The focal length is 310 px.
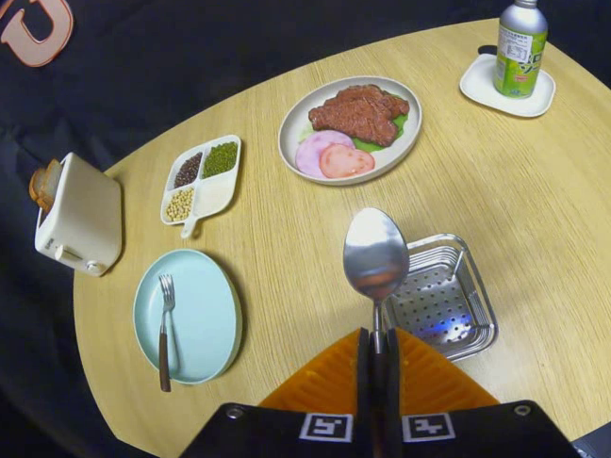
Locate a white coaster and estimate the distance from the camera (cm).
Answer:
[526,106], 29.2 cm

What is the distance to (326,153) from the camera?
385mm

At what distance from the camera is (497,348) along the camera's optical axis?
236mm

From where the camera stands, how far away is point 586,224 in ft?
0.747

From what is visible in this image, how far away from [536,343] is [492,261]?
4.37 inches

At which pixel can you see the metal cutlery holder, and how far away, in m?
[443, 300], 0.266 m

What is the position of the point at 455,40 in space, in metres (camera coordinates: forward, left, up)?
(0.395, -0.242, 0.382)

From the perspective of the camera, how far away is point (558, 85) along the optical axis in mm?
283

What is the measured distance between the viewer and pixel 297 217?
15.32 inches

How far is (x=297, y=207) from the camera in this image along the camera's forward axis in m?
0.395

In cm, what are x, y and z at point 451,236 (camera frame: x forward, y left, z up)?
(28.9, -14.7, -1.0)

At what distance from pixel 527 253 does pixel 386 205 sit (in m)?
0.169

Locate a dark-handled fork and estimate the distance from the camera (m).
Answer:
(163, 335), 0.372 m

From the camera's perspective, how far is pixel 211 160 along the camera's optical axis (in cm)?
49.6

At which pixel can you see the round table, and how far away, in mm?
[598,234], 218 mm

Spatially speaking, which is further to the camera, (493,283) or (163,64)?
(163,64)

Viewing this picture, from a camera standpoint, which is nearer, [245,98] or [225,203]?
[225,203]

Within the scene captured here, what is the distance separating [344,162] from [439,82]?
209 millimetres

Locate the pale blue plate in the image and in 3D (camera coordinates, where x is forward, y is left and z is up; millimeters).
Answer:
[203, 317], at (383, 141, -133)

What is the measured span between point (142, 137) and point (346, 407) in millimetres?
916

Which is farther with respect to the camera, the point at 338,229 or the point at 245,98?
the point at 245,98

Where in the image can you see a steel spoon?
(376,254)

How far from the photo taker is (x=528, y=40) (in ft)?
0.644
